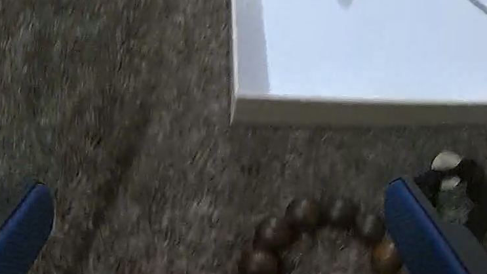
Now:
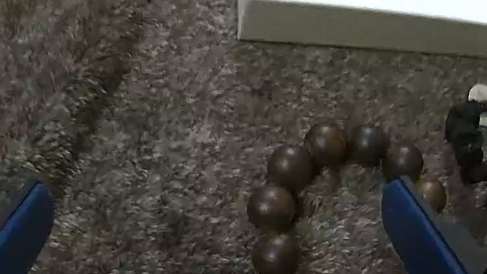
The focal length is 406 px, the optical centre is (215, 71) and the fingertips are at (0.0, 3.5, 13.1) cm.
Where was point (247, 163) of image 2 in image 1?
[239, 230]
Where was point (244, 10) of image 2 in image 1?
[236, 100]
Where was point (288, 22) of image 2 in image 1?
[274, 111]
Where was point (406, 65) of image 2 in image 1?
[376, 140]
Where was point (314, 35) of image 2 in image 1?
[296, 119]
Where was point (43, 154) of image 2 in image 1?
[71, 227]
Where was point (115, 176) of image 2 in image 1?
[130, 242]
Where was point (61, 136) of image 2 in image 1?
[85, 212]
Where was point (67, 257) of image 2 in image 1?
out of view
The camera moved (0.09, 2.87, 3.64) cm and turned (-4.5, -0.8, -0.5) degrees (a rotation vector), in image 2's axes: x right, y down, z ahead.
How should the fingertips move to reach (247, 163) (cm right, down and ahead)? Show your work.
In image 1: (239, 230)
Lens distortion: too large to triangulate
Estimated depth ~ 17.4 cm
Right of the camera = (x - centre x) * depth / focal length = (247 - 215) * 17.4 / 406 = 1.4 cm
Down from the camera = (y - centre y) * depth / focal length = (163 - 71) * 17.4 / 406 = 3.9 cm
Offset = (right, down, depth) - fingertips = (1.4, 3.9, 17.4) - (0.0, 3.5, 13.1) = (1.4, 0.4, 4.3) cm
Between the fingers? no
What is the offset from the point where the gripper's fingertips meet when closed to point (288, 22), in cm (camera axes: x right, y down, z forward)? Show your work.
In image 1: (274, 111)
Lens distortion: small
With the camera's turn undone = (274, 111) rotated by (4.5, 0.8, 0.5) degrees = (279, 80)
Shift in y = 80 - 22 = 58 px
Pixels from centre = 80 - 71 = 9 px
Depth = (focal length * move down - pixels from centre * move ahead) / shift = (406 * 2.87 - 9 * 3.64) / 58 = (1165.22 - 32.76) / 58 = 1132.46 / 58 = 19.5 cm
Right of the camera = (x - centre x) * depth / focal length = (288 - 215) * 19.5 / 406 = 3.5 cm
Down from the camera = (y - centre y) * depth / focal length = (22 - 71) * 19.5 / 406 = -2.4 cm
Offset = (right, down, depth) - fingertips = (3.5, -2.4, 19.5) - (0.0, 3.5, 13.1) = (3.5, -5.9, 6.4) cm
Between the fingers? no
